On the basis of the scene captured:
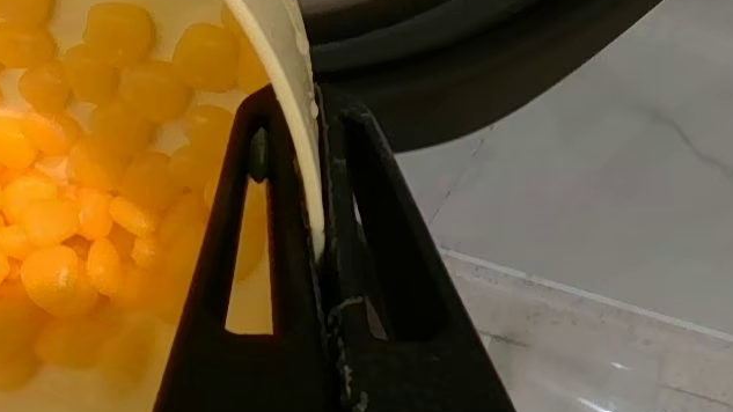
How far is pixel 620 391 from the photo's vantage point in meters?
0.475

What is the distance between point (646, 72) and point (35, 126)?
0.304 m

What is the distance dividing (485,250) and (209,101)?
31.4 cm

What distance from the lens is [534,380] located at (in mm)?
454

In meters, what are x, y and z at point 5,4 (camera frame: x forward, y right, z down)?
(0.155, -0.082, -0.046)

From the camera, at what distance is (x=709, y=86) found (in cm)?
38.0

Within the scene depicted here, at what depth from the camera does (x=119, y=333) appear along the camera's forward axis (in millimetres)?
164

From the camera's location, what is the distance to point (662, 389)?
1.612 feet

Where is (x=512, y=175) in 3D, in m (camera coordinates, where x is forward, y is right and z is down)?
(0.420, 0.076, -0.017)

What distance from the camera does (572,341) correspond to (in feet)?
1.531

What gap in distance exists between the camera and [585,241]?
441 mm

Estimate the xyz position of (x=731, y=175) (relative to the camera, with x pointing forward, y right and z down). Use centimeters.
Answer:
(41.0, 18.0, -1.7)

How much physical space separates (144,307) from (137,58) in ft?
0.181

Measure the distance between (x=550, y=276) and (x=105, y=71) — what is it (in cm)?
35.0

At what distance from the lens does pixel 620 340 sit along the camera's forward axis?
1.551 feet

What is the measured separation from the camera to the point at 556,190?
42.3cm
